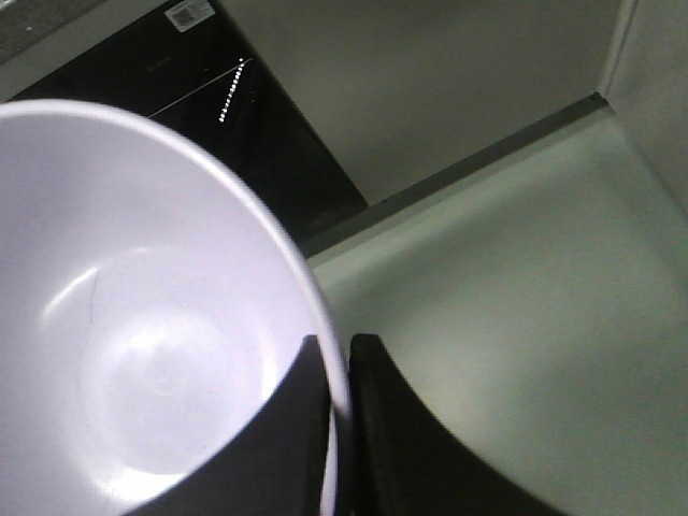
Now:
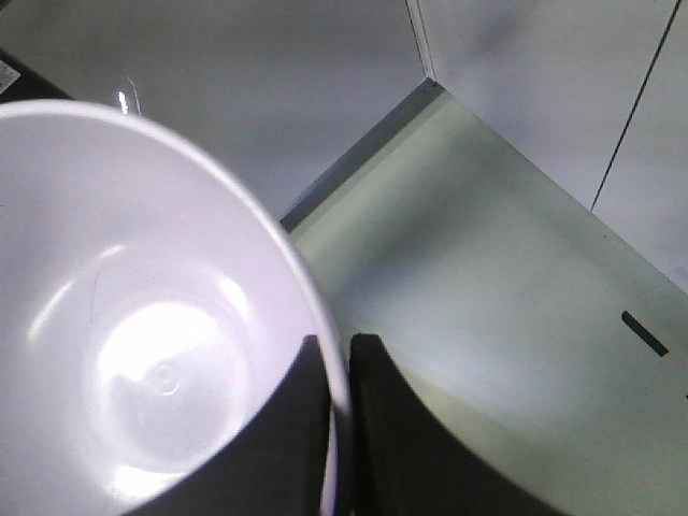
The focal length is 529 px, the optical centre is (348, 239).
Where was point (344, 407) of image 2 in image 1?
moved
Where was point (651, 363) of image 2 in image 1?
out of view
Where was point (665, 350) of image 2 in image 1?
out of view
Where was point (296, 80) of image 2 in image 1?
[464, 63]
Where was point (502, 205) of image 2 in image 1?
[631, 250]
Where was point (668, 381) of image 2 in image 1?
out of view
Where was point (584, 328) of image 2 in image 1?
out of view
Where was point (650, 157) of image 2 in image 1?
out of view
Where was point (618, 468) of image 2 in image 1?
out of view
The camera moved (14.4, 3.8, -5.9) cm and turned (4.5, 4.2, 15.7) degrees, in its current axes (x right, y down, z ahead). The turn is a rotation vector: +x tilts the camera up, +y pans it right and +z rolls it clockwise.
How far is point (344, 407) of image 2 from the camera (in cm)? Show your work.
In image 1: it moved, so can't triangulate
Estimated depth ≈ 9.8 cm
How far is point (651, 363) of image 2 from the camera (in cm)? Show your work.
In image 1: out of view, so can't triangulate
Estimated depth ≈ 102.5 cm
